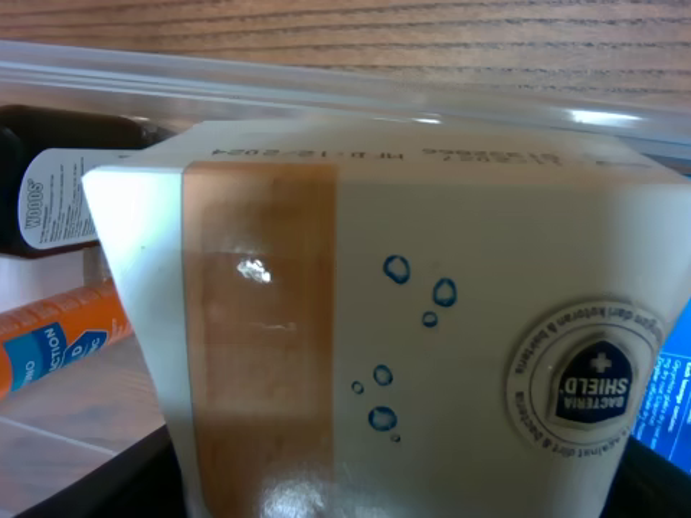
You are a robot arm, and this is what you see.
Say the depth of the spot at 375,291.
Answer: Roughly 5.6 centimeters from the viewpoint.
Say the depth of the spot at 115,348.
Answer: Roughly 24.8 centimeters from the viewpoint.
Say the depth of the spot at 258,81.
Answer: Roughly 19.9 centimeters from the viewpoint.
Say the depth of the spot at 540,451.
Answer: Roughly 6.0 centimeters from the viewpoint.
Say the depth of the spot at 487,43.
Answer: Roughly 17.1 centimeters from the viewpoint.
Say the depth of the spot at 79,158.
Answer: Roughly 17.4 centimeters from the viewpoint.
